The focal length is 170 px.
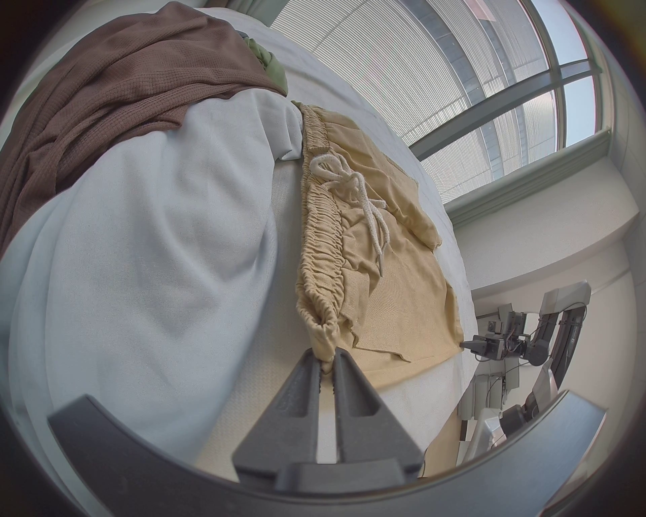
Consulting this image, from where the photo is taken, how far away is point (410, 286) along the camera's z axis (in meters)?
0.242

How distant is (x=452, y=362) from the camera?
32.5 centimetres

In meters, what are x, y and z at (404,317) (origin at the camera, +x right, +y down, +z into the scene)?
(0.107, 0.076, 0.205)

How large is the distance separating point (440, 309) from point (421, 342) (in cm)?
13.8

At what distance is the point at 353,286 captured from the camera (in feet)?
0.370

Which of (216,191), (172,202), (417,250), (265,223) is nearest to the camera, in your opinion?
(172,202)

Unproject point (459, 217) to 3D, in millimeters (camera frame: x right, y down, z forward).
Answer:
(1491, -451, 1563)

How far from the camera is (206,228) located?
77 millimetres

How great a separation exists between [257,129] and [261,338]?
0.153 meters

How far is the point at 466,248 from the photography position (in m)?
1.567

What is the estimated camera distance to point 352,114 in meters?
0.385

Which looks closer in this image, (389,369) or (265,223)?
(265,223)

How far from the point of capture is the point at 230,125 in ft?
0.305

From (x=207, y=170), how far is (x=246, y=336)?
0.315ft

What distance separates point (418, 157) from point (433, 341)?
4.761 ft

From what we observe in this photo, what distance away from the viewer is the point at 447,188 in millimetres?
1413

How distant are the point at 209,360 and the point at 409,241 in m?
0.326

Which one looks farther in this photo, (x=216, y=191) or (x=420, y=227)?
(x=420, y=227)

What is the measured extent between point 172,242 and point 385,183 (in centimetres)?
24.3

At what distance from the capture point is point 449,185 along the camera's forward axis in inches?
54.26

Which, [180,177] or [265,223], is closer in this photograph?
[180,177]

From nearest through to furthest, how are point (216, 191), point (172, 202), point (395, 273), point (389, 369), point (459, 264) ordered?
point (172, 202)
point (216, 191)
point (389, 369)
point (395, 273)
point (459, 264)

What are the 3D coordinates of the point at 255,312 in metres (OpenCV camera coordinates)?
(-0.040, 0.032, 0.098)
